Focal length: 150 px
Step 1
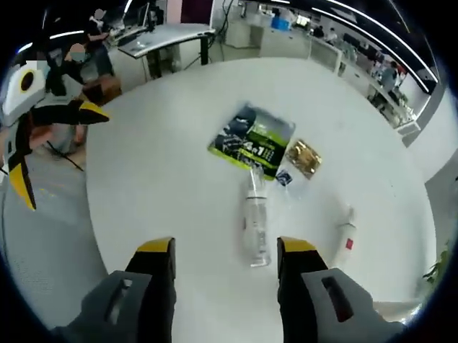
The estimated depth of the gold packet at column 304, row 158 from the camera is 25.2cm.
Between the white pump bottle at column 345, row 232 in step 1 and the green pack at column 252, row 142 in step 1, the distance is 21.7cm.
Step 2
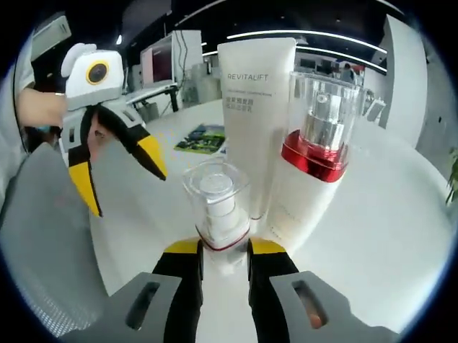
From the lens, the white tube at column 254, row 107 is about 9.1cm away.
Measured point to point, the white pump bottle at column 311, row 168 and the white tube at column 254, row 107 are 5.2cm apart.
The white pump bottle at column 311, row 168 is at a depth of 6.7cm.
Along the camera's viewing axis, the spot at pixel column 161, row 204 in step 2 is 21.1cm out.
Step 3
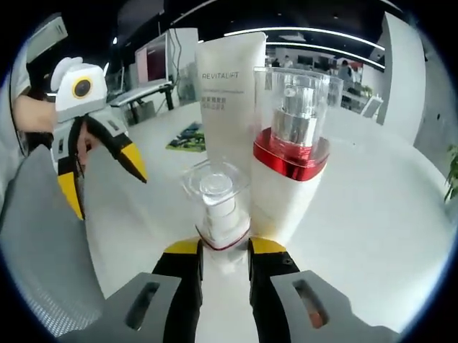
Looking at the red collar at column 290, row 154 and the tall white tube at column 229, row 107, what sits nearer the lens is the red collar.
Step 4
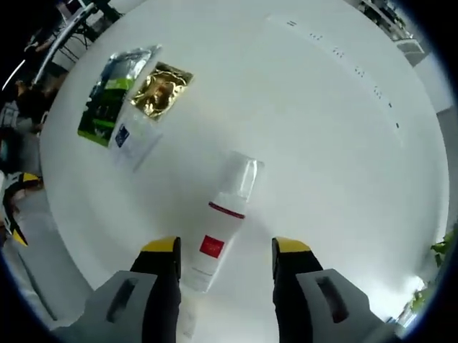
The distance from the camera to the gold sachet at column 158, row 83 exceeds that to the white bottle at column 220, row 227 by 3.9cm.
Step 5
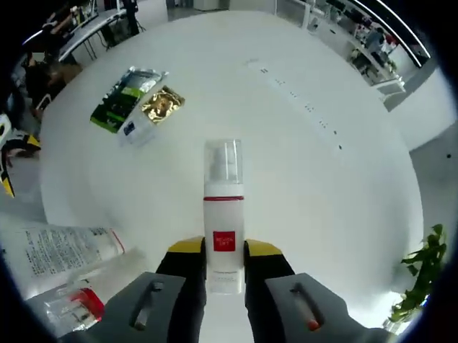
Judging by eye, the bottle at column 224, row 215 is 10.0cm from the camera.
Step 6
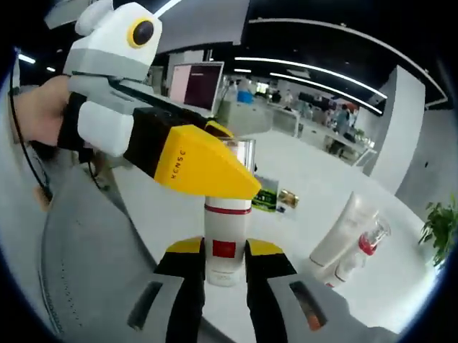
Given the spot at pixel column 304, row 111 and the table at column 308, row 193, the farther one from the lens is the spot at pixel column 304, row 111.
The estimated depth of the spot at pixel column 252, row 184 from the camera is 7.3cm.
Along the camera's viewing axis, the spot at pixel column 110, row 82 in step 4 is 14.9cm out.
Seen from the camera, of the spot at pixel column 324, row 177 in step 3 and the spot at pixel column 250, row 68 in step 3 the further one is the spot at pixel column 324, row 177 in step 3.
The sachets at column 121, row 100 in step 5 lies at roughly 21.9cm from the camera.
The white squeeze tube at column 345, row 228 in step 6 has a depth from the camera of 17.0cm.
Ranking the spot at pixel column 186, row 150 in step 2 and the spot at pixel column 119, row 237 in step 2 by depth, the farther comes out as the spot at pixel column 186, row 150 in step 2.
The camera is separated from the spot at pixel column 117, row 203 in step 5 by 17.5cm.
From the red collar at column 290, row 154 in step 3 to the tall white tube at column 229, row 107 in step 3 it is 5.0cm.
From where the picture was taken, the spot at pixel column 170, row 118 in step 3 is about 54.0cm away.
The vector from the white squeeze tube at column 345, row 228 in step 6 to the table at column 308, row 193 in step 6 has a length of 31.6cm.
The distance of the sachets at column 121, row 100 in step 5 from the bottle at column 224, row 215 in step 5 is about 29.0cm.
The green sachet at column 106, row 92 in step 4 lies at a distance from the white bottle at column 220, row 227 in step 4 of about 24.0cm.
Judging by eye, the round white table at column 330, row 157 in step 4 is 12.6cm from the camera.
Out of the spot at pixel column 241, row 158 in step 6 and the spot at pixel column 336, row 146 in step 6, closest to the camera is the spot at pixel column 241, row 158 in step 6.
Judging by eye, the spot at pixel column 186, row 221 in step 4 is 13.3cm from the camera.
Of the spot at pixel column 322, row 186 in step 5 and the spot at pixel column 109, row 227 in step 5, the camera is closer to the spot at pixel column 109, row 227 in step 5.
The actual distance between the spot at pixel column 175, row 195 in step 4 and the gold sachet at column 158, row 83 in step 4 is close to 12.9cm.
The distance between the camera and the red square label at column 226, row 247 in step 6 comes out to 9.5cm.
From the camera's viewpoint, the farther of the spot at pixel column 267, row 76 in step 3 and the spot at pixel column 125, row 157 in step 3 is the spot at pixel column 125, row 157 in step 3.
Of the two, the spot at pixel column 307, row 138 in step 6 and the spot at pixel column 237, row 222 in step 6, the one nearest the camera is the spot at pixel column 237, row 222 in step 6.
